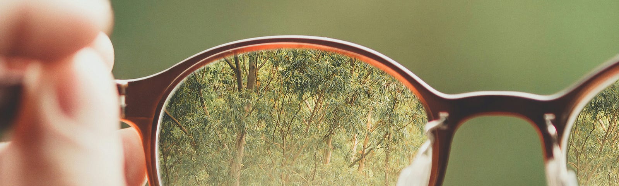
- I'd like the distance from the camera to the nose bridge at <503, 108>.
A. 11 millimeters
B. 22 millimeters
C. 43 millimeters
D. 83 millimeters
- D
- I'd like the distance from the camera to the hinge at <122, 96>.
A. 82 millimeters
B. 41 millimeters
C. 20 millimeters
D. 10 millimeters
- A
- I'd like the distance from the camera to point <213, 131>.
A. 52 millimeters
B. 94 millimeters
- B
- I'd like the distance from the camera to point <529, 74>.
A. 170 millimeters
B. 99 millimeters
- B
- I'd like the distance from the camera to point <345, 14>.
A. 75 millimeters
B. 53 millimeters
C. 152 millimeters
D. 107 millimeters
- D
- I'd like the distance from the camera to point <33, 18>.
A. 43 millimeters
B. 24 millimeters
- A
